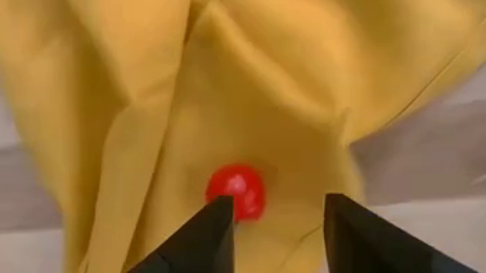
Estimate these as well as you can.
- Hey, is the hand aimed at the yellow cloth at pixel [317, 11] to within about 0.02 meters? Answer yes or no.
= no
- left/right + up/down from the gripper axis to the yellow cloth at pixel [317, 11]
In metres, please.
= 0.02 right and 0.04 up
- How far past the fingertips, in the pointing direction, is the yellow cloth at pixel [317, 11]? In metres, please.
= 0.09
